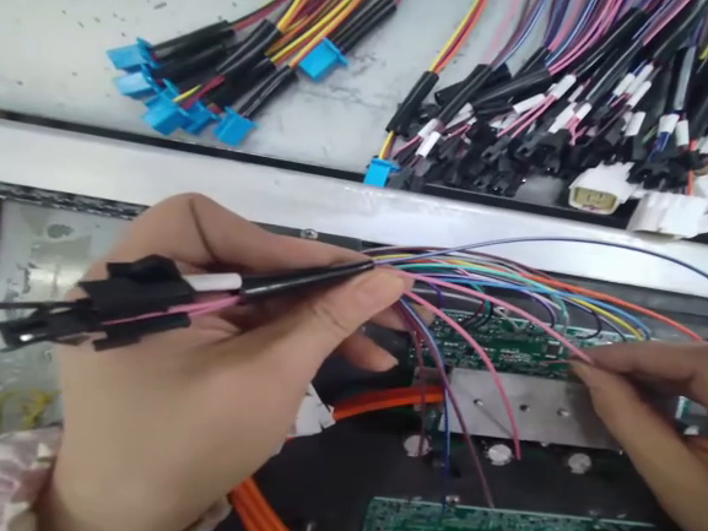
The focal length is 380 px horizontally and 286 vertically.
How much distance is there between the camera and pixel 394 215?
7.81 inches

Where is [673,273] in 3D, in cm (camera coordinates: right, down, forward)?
(17.4, 0.5, 19.2)

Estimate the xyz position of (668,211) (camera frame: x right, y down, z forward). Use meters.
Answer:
(0.162, -0.037, 0.187)

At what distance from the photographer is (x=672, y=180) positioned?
0.597 ft

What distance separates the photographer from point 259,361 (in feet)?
0.322

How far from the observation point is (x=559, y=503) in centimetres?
17.6

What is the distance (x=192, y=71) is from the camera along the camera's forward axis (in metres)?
0.234

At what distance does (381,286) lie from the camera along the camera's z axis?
0.384 feet

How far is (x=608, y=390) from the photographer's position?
13.4 centimetres

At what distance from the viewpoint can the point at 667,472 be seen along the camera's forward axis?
0.369ft

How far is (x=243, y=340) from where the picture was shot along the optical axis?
10.5 cm

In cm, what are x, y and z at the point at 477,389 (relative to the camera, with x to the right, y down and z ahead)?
(5.6, 7.4, 15.9)
